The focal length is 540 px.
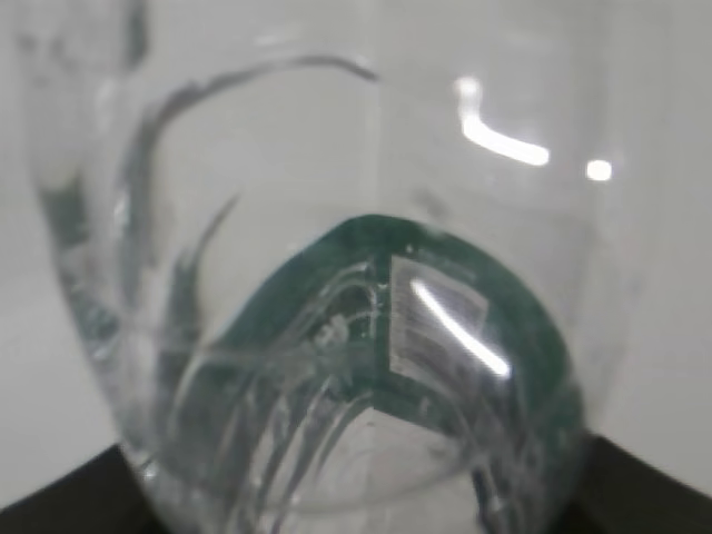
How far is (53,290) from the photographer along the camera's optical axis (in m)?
0.28

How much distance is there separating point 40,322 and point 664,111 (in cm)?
36.9

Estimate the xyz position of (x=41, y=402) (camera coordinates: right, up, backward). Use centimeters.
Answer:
(-16.6, -8.1, -28.8)

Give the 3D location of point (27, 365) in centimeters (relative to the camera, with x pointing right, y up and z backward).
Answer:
(-16.5, -5.9, -27.4)

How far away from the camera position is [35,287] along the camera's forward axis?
10.66 inches

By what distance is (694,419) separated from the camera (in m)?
0.28

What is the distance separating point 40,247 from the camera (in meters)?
0.27

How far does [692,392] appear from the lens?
280 mm

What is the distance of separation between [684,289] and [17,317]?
0.34 metres

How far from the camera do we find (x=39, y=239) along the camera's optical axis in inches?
10.55

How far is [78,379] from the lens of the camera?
31.1cm

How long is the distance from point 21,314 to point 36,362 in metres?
0.03

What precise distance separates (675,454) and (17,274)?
13.01 inches

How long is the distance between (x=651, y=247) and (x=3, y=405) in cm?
34.5

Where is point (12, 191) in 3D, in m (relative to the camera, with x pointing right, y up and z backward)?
(-0.156, 0.025, -0.249)

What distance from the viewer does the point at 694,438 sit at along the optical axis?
0.898 feet

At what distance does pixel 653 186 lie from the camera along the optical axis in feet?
1.04
